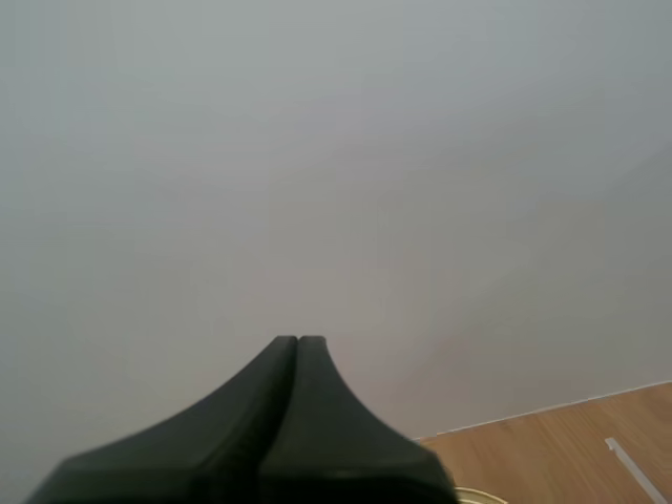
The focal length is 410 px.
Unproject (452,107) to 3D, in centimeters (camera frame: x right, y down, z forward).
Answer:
(9.0, -12.0, 34.0)

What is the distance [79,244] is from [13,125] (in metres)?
0.107

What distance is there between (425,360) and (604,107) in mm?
316

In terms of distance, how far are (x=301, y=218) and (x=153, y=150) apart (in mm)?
136

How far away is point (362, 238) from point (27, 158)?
28.7 cm

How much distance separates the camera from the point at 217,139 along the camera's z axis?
33.3cm

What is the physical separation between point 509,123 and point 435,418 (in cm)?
38.2

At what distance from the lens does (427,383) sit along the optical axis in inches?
19.88

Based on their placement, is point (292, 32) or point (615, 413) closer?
point (292, 32)

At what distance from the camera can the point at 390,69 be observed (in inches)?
12.62

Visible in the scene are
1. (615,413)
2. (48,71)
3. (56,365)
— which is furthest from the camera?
(615,413)

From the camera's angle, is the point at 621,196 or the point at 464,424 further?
the point at 464,424

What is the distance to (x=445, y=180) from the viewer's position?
14.64 inches

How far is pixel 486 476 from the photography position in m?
0.492

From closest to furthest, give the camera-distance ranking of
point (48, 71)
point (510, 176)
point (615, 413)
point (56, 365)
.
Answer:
point (48, 71) < point (510, 176) < point (56, 365) < point (615, 413)

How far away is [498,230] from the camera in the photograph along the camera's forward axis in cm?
40.5

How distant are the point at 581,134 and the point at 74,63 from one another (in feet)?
1.372

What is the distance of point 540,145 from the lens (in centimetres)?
36.5

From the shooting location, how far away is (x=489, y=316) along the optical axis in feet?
1.515

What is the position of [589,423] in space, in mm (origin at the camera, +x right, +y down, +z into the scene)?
(319, 224, 525)

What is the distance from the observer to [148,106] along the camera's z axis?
315 mm

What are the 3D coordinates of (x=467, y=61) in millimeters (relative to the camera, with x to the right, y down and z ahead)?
(99, -151, 324)
